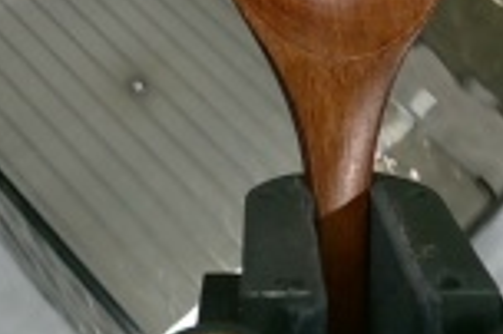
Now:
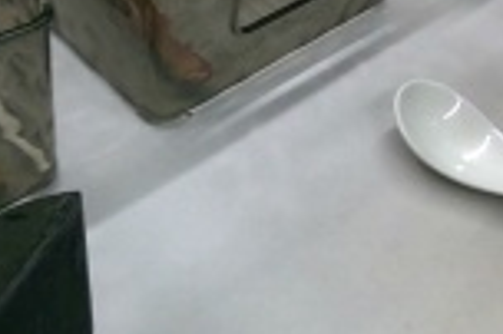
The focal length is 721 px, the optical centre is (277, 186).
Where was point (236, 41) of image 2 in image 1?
out of view
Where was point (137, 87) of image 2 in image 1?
out of view
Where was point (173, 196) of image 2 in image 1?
out of view
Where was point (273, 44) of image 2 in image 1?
out of view
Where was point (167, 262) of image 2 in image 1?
out of view
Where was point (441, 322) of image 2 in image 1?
out of view
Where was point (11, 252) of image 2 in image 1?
on the gripper
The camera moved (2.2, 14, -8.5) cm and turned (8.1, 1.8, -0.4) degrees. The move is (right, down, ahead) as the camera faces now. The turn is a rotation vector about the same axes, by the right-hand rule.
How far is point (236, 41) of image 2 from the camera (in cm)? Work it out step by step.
Match in image 1: out of view, so can't triangulate
Depth by eye ≈ 27.8 cm
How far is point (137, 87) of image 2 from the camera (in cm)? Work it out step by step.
Match in image 1: out of view, so can't triangulate
Depth by eye ≈ 27.5 cm
